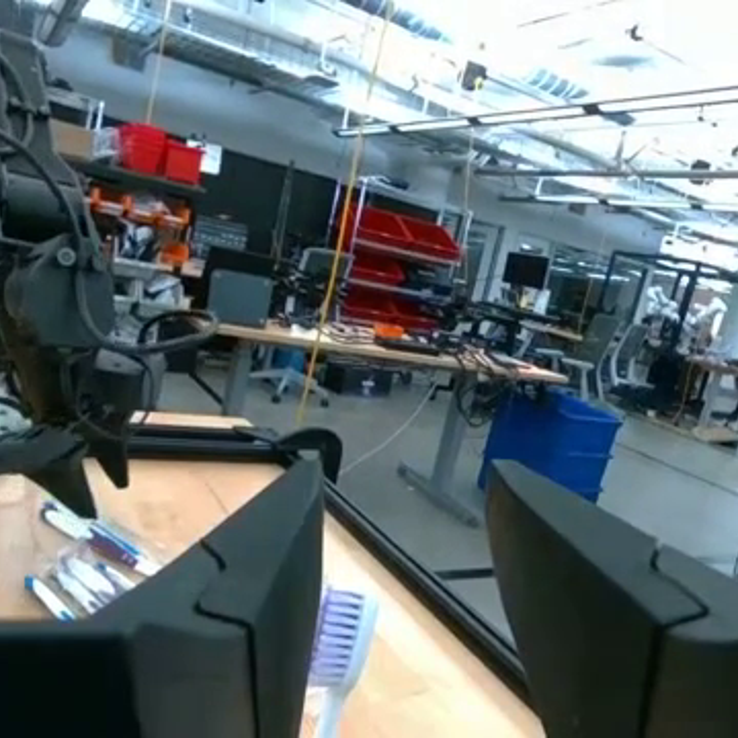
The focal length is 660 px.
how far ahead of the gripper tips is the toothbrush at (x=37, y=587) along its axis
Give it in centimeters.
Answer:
Around 28.4 centimeters to go.
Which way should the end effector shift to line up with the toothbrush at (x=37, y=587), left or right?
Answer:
Confirmed: left.
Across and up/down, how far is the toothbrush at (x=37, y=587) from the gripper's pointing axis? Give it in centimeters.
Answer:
It's 22.3 centimeters to the left and 24.9 centimeters down.
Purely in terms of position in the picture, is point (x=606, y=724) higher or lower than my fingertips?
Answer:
Point (x=606, y=724) is lower in the picture.
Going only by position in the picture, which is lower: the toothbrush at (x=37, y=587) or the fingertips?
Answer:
In the picture, the toothbrush at (x=37, y=587) appears lower than the fingertips.
